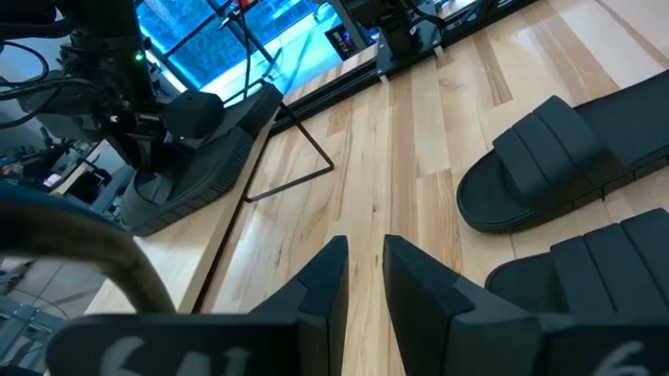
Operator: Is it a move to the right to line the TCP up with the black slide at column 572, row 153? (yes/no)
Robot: yes
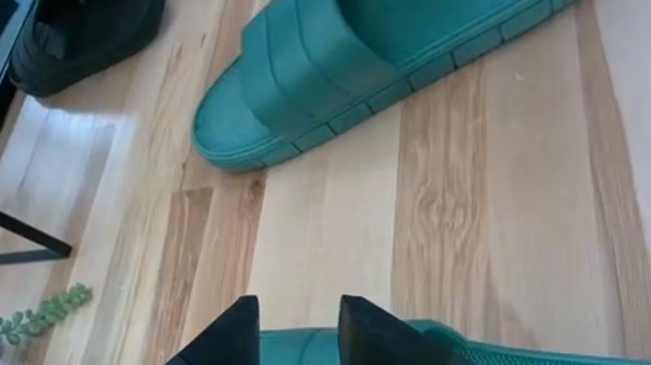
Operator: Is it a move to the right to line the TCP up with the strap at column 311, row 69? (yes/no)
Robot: yes
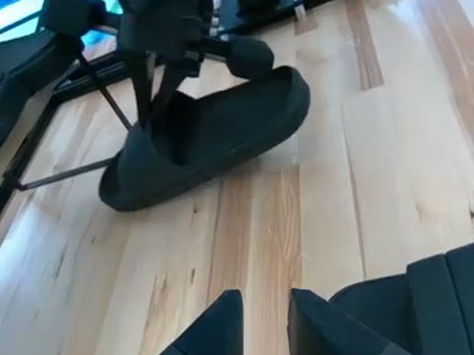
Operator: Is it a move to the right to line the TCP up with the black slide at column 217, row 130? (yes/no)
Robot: no
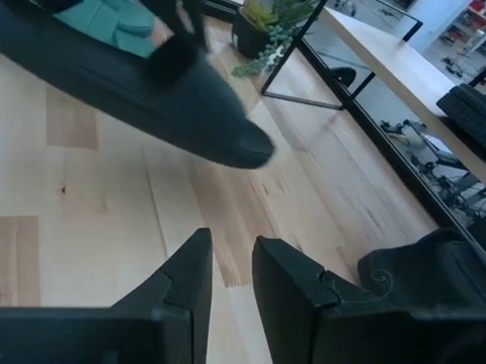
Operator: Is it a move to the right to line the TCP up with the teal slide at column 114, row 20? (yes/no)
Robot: no
